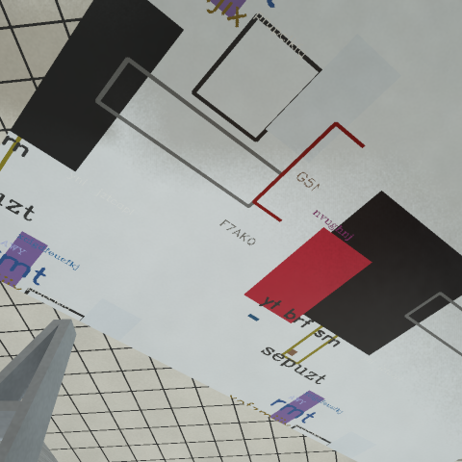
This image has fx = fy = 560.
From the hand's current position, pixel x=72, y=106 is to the left.
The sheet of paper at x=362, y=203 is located 0.05 m from the end effector's fingertips.
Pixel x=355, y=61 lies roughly 0.06 m from the fingertips.
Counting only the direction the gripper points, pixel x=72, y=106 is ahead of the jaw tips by 0.05 m.
